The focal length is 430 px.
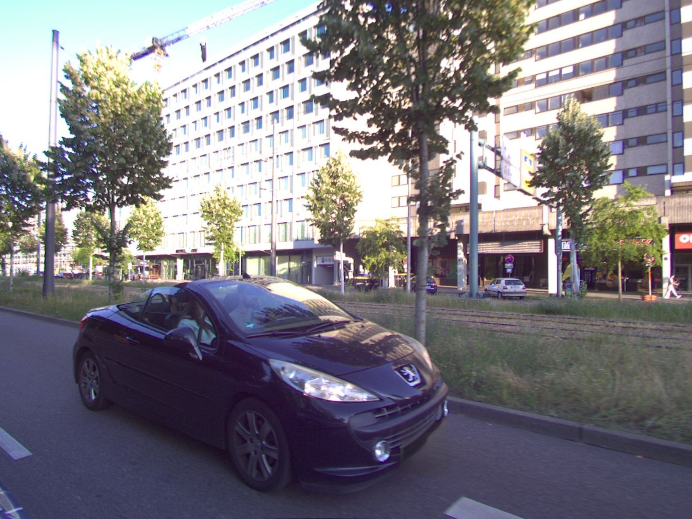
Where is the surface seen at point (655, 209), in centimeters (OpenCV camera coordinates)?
(1726, -274, 2521)

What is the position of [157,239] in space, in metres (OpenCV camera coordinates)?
(-15.22, -1.59, 33.92)

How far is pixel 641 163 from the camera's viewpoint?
41.4 meters

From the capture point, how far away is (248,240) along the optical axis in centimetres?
5736

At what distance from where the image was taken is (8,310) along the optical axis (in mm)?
13692

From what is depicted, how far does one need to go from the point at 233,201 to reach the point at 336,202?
8877 mm

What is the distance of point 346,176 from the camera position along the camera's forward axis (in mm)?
20906

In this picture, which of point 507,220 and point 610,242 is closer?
point 610,242

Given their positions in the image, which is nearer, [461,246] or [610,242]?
[610,242]

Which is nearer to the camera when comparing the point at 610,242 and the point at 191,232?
the point at 610,242

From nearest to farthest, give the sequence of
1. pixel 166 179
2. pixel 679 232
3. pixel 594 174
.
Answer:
pixel 166 179
pixel 594 174
pixel 679 232

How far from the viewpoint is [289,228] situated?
5261 centimetres

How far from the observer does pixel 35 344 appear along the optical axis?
25.4 ft

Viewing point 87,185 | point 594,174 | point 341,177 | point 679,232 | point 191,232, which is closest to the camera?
point 87,185

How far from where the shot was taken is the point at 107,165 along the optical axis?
11516 mm

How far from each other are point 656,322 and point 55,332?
14.9 metres

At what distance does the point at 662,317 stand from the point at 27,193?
79.5 feet

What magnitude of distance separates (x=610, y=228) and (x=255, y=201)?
40905 millimetres

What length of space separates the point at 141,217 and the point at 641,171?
44.2 meters

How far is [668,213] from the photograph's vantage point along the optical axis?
29.5 meters

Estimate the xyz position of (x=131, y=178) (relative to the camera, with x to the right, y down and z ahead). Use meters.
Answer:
(-6.10, -2.24, 11.95)

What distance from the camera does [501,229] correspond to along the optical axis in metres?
35.8

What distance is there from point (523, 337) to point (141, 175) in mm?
10875
